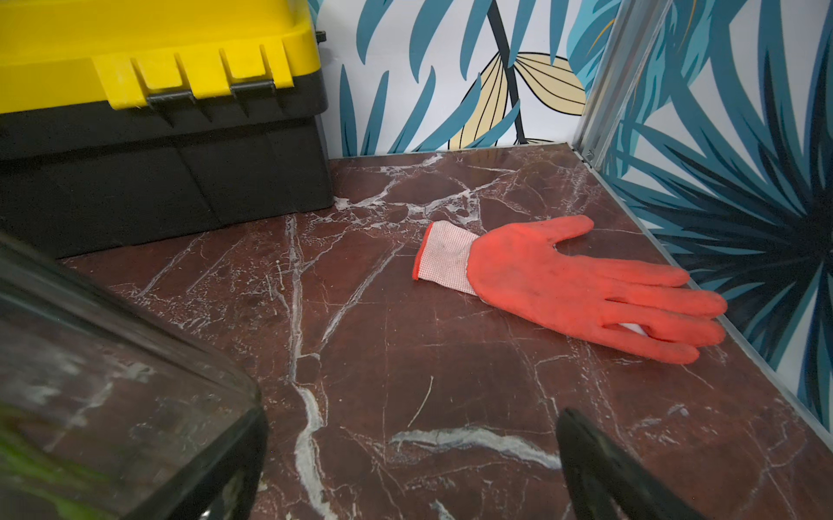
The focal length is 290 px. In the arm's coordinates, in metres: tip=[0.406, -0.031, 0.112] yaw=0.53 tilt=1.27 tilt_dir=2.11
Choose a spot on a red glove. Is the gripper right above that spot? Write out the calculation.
Red glove: pixel (577, 295)
Spot straight below the gripper: (415, 490)
Gap right in the image ≈ 0.129 m
Gap up in the image ≈ 0.115 m
Image right, in the arm's axes = (cos(yaw), sin(yaw)) = (cos(0.53), sin(0.53)) = (0.863, 0.506)
Image up, in the arm's axes = (-sin(yaw), cos(yaw)) = (-0.506, 0.863)
Move = gap right * image right + gap up * image up = 0.129 * (0.863, 0.506) + 0.115 * (-0.506, 0.863) = (0.053, 0.165) m
Target = tip + move = (0.406, -0.031) + (0.053, 0.165) = (0.459, 0.134) m
Distance to move = sqrt(0.053^2 + 0.165^2) = 0.173 m
Lined up (within 0.02 m)? 0.173 >= 0.02, so no
